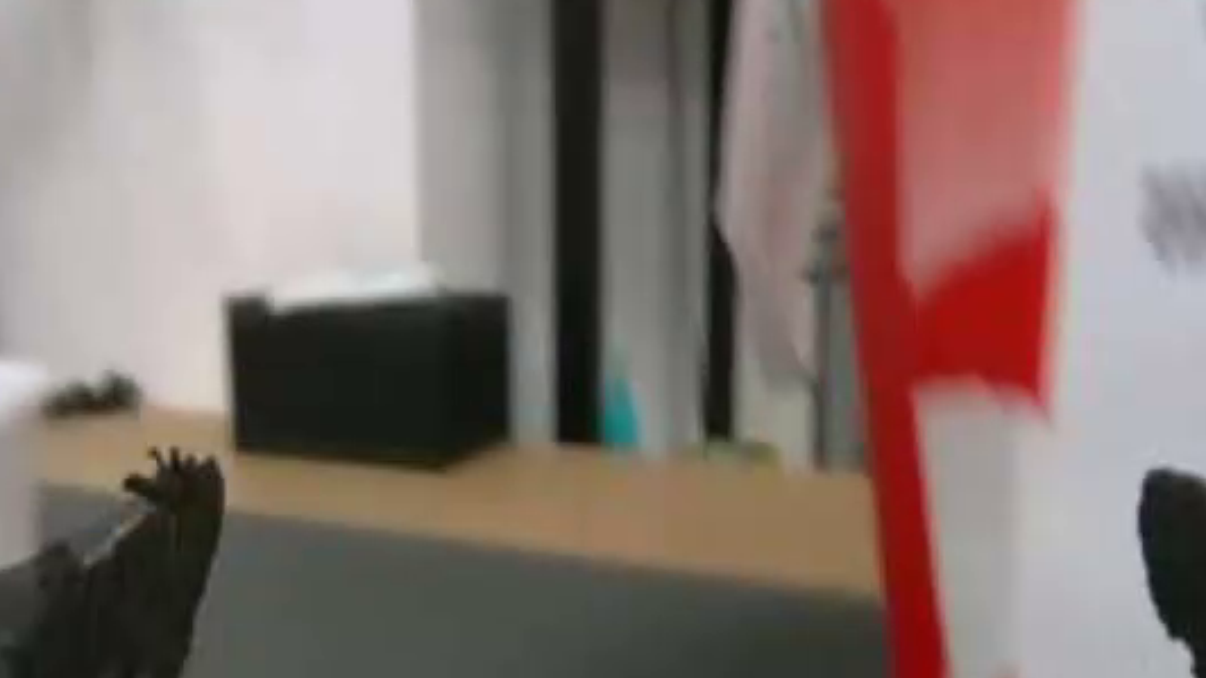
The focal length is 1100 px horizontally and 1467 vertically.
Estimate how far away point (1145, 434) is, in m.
0.222
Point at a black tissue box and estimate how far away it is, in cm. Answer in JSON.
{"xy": [400, 379], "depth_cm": 83.3}
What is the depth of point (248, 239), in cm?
101.5
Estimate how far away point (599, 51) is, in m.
1.003
